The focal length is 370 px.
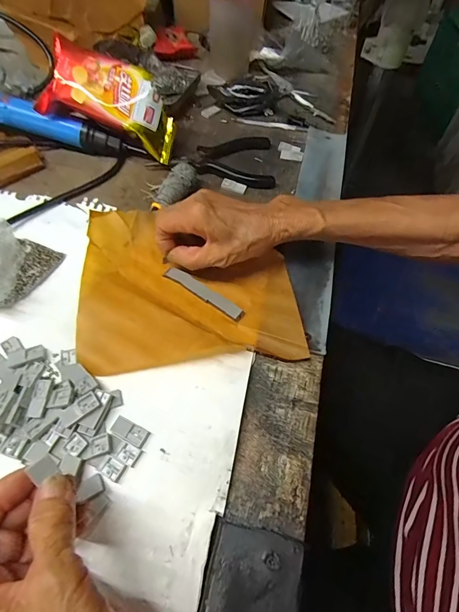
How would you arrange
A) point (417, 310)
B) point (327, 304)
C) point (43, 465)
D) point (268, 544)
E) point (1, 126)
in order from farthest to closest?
point (417, 310), point (1, 126), point (327, 304), point (268, 544), point (43, 465)

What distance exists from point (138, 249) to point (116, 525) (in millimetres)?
244

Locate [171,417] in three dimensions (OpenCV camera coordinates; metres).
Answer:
(-0.044, 0.085, 0.279)

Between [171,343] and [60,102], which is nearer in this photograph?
[171,343]

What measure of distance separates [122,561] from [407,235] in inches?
12.88

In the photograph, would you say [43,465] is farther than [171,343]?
No

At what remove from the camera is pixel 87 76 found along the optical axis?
1.316ft

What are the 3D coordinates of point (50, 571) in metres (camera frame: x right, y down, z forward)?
(-0.075, 0.112, 0.155)

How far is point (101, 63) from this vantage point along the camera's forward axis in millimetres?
399

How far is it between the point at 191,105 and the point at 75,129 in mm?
187

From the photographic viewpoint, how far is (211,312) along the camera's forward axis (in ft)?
1.112

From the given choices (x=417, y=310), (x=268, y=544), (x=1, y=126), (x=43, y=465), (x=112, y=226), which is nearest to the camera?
(x=43, y=465)

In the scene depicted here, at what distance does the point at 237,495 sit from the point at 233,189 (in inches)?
12.83

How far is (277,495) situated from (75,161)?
437 mm

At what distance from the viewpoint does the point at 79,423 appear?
26.7 cm

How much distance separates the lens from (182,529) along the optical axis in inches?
9.61

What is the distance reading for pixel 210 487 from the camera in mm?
256

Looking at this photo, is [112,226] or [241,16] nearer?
[112,226]

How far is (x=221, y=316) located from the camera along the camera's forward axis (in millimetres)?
336

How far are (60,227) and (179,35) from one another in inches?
18.62

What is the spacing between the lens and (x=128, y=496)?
0.833ft

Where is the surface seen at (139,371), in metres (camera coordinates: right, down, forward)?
(-0.074, 0.054, 0.300)

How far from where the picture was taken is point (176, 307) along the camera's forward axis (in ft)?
1.117
